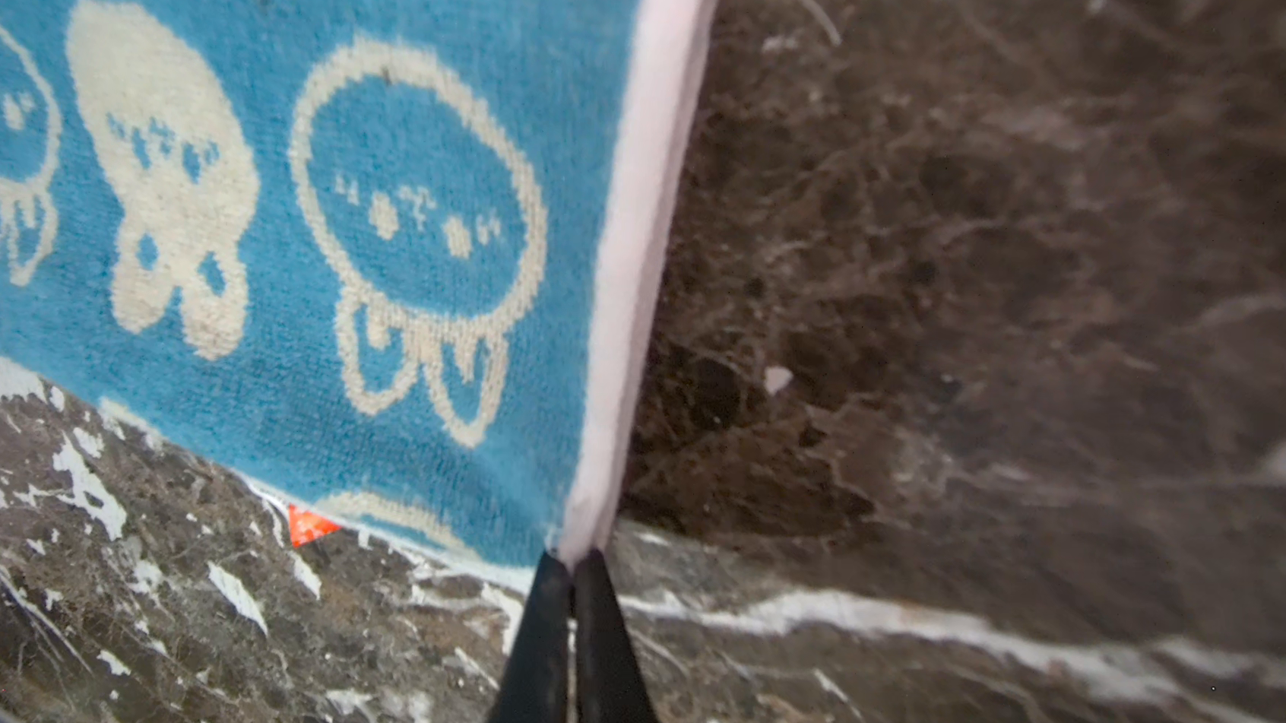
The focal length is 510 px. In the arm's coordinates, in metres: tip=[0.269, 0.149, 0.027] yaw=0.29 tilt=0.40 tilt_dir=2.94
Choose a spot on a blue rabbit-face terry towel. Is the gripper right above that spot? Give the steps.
Blue rabbit-face terry towel: pixel (271, 93)
Spot straight below the gripper: (593, 513)
Gap right in the picture ≈ -0.053 m
Gap up in the picture ≈ 0.081 m
Picture right, in the arm's axes = (cos(yaw), sin(yaw)) = (cos(0.29), sin(0.29)) = (0.958, 0.286)
Picture up, in the arm's axes = (-sin(yaw), cos(yaw)) = (-0.286, 0.958)
Move = gap right × picture right + gap up × picture up = -0.053 × (0.958, 0.286) + 0.081 × (-0.286, 0.958) = (-0.074, 0.062) m
New position = tip + move = (0.269, 0.149) + (-0.074, 0.062) = (0.195, 0.211) m
Length of the move = √((-0.074)² + 0.062²) = 0.097 m
Lined up (within 0.02 m)? 0.097 ≥ 0.02, so no
